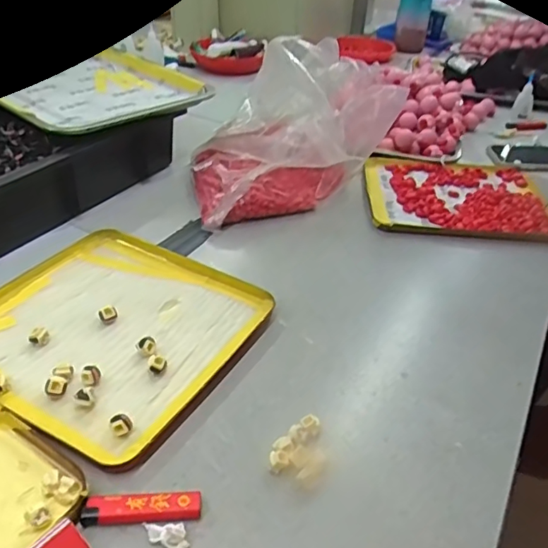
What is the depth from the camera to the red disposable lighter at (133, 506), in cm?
37.9
